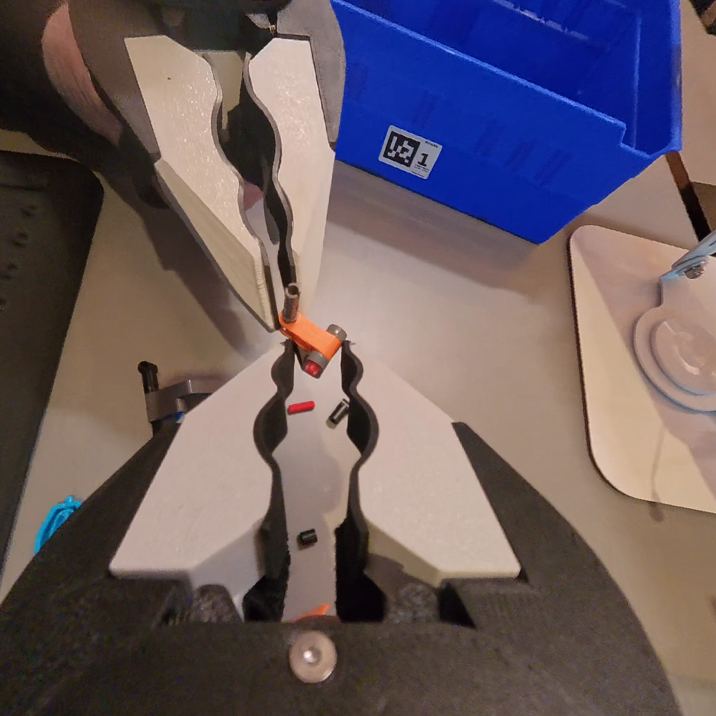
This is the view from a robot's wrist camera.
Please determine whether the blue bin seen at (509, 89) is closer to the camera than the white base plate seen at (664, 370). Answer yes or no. yes
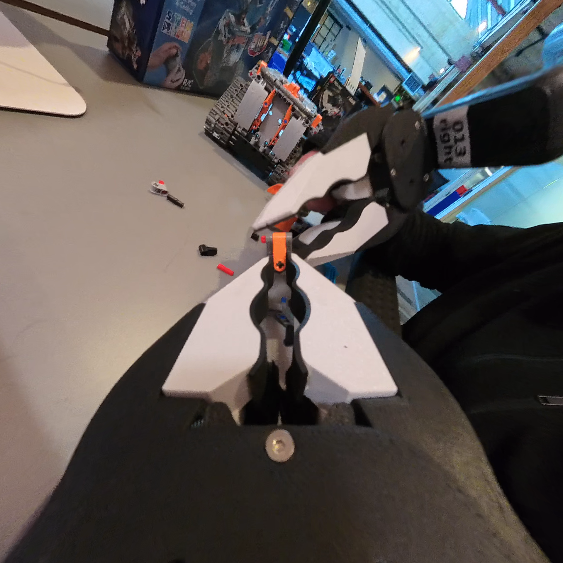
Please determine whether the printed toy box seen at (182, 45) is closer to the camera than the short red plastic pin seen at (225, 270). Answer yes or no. no
